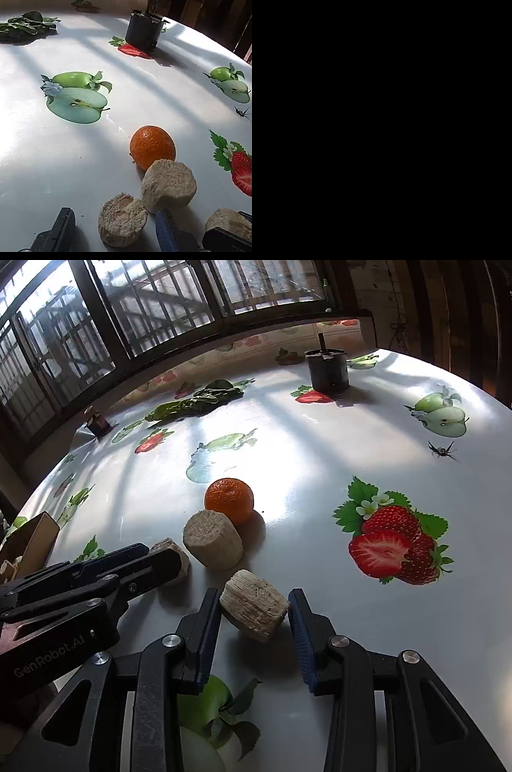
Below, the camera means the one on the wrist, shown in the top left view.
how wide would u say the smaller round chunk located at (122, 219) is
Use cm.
roughly 2.6 cm
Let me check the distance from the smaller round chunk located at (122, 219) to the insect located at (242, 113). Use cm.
Somewhere around 25.7 cm.
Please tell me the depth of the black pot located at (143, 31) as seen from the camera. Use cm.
It's about 30.8 cm away.
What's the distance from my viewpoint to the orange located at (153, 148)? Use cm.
Looks like 14.6 cm.
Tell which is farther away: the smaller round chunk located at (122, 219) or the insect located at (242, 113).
The farther one is the insect.
